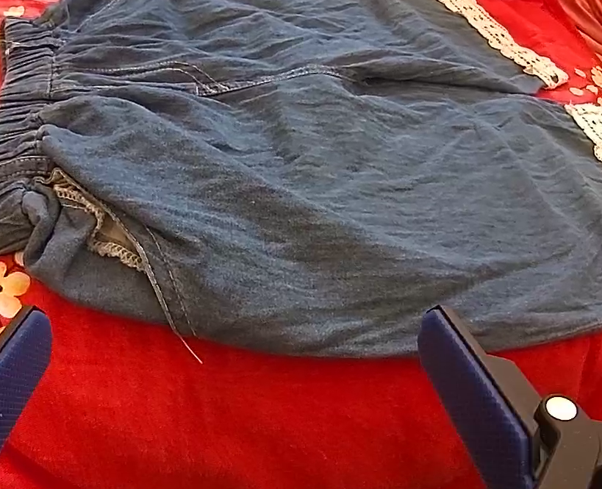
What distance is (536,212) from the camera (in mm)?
251

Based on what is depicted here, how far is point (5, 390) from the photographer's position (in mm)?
78

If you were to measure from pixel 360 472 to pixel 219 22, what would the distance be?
12.16 inches

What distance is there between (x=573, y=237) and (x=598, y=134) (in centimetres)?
17.6

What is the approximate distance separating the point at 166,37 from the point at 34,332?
10.30 inches

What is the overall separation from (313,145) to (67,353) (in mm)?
162

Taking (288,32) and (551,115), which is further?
(551,115)

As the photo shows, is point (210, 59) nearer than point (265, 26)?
Yes

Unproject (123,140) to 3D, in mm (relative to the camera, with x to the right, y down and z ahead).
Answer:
(-77, -45, 184)

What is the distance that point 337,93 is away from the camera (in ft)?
0.871

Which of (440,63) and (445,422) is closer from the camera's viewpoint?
(445,422)

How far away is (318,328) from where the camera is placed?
0.573 ft

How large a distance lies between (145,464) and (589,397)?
244 millimetres

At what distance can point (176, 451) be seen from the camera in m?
0.163

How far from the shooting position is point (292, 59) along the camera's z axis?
282 mm

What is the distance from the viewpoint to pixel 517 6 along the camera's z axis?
514 millimetres

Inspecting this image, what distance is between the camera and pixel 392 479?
19.4 centimetres

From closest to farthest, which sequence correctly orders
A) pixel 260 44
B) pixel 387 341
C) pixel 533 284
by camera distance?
pixel 387 341 → pixel 533 284 → pixel 260 44

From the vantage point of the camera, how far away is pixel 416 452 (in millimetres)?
194

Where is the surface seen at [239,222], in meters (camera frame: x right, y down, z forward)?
(-0.025, -0.009, 0.185)

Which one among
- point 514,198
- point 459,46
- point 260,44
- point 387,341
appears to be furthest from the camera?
point 459,46

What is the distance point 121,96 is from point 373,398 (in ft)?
0.648

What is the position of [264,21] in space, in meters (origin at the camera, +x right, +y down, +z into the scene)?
(-0.024, -0.165, 0.308)
